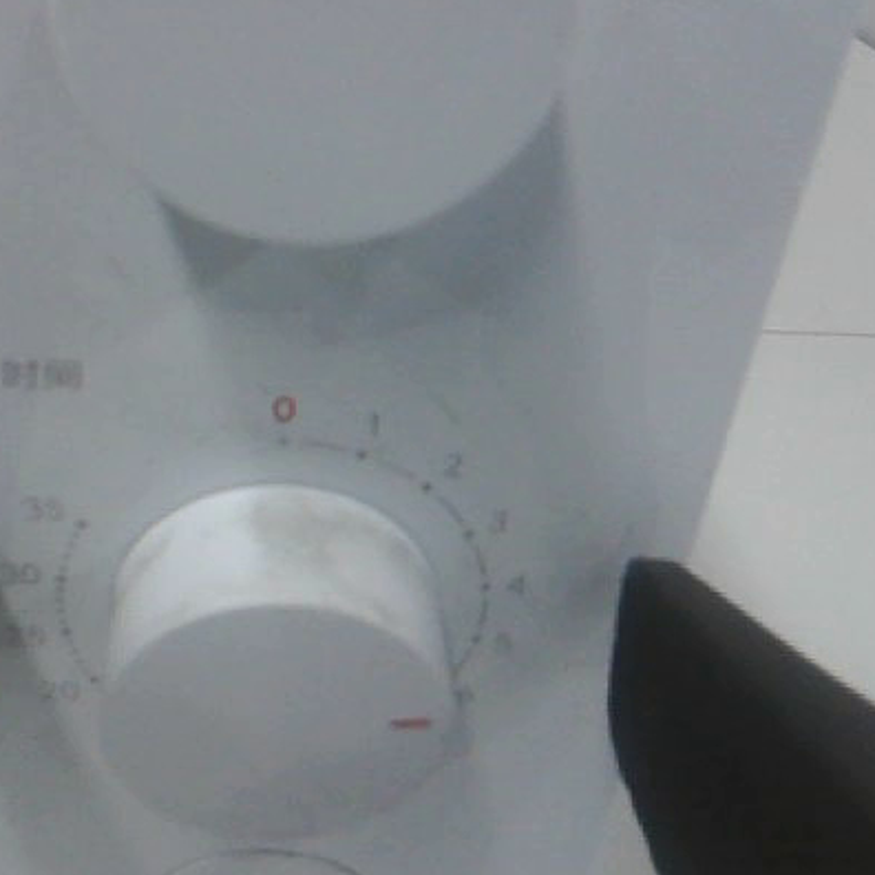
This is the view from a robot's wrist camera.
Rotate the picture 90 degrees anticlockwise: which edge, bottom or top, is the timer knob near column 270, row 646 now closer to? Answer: bottom
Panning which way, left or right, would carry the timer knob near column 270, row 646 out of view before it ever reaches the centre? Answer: right
